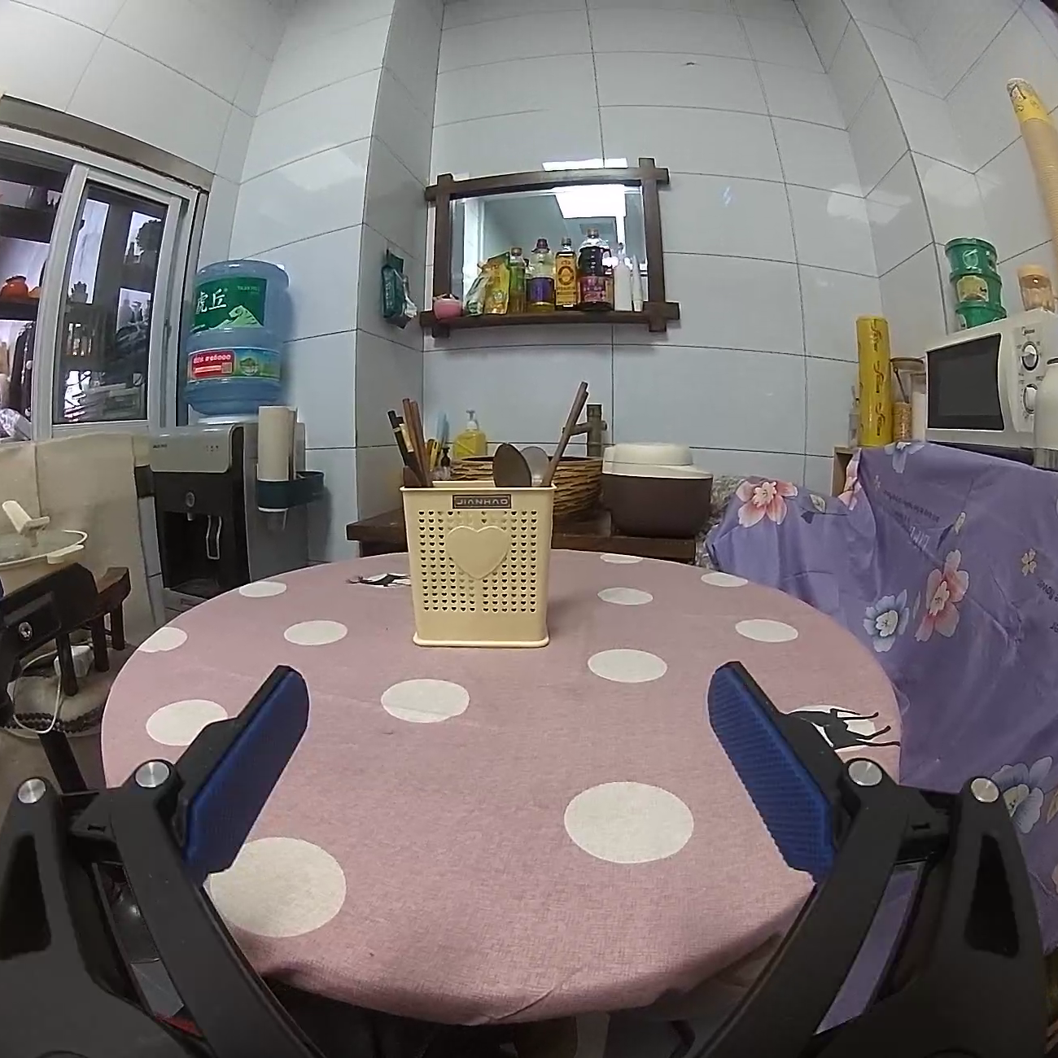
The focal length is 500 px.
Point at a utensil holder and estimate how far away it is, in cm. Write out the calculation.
Pixel: (481, 564)
Edges: (410, 563), (549, 565)
Size in pixels = sqrt((549 - 410)^2 + (565 - 563)^2) = 139 px
Real size ≈ 13.0 cm
Distance = focal length * real size / size in pixels = 500 * 13.0 / 139 = 46.8 cm
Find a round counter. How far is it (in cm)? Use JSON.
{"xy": [508, 815], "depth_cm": 24.3}
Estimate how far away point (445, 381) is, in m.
1.512
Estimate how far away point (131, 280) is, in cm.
94.4
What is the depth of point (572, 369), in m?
1.414
